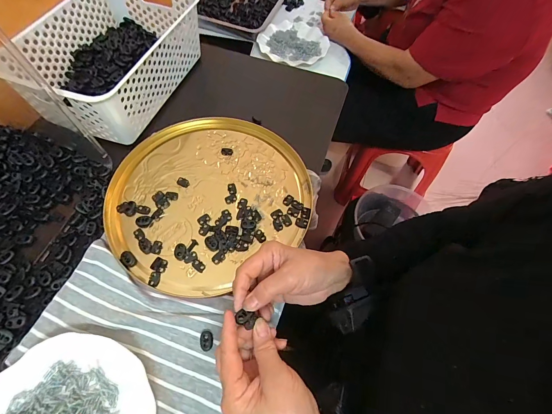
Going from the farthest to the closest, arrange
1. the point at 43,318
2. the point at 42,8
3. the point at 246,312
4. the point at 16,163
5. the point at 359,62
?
1. the point at 359,62
2. the point at 42,8
3. the point at 16,163
4. the point at 43,318
5. the point at 246,312

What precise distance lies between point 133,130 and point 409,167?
1.32 meters

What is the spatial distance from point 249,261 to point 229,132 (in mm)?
268

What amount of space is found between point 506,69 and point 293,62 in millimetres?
497

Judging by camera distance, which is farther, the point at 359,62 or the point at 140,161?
the point at 359,62

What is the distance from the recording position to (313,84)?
25.14 inches

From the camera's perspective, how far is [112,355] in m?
0.34

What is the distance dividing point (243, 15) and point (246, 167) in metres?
0.62

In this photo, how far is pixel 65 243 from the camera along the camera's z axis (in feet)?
1.34

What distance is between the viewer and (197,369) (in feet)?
1.13

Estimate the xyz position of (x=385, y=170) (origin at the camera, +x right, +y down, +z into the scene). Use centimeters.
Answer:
(53.9, -18.2, 147.3)

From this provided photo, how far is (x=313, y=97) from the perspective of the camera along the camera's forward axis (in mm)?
674

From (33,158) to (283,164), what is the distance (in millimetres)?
369

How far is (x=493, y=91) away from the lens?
765mm

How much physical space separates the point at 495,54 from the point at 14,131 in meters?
0.91

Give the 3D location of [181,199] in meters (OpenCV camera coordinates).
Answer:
(-0.143, -0.011, 0.450)

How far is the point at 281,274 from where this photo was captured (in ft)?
1.03

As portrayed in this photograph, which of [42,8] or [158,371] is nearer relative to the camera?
[158,371]

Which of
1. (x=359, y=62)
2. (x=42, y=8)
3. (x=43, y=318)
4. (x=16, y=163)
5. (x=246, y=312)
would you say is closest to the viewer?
(x=246, y=312)

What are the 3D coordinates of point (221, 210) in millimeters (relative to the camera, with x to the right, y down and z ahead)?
(-80, 5, 443)

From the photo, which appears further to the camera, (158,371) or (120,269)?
(120,269)

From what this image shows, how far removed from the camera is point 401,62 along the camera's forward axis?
2.315 feet

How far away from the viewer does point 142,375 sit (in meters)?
0.33
